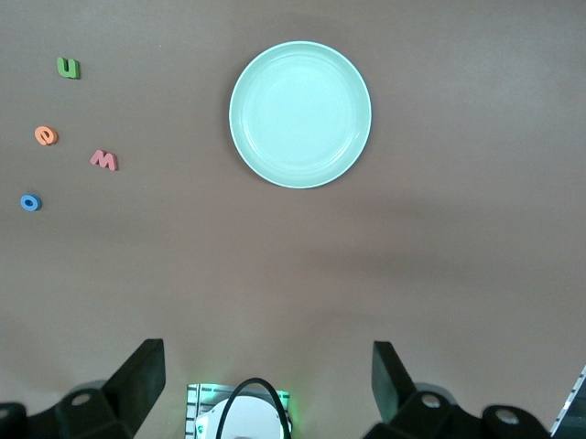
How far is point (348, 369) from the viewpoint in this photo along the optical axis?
674 mm

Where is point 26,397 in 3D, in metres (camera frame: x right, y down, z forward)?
(-0.509, 0.334, 0.665)

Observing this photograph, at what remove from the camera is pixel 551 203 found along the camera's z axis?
57.7 cm

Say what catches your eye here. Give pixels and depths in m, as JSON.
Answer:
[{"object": "mint-green plate", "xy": [300, 114], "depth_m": 0.511}]

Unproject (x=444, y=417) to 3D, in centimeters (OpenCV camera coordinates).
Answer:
(4.2, 5.5, 9.8)

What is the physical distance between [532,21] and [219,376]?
764mm

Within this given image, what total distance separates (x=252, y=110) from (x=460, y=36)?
30.8 centimetres

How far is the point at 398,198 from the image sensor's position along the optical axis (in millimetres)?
564

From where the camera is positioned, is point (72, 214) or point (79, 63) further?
point (72, 214)

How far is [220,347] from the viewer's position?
2.120ft

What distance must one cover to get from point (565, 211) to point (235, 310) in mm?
581

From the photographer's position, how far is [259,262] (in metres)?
0.592

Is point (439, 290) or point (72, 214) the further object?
point (439, 290)

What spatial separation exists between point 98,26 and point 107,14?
0.021 m

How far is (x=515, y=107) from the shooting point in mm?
524

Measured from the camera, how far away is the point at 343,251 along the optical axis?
0.591 meters

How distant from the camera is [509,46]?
1.625 ft

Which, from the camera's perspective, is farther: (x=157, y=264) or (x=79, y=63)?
(x=157, y=264)
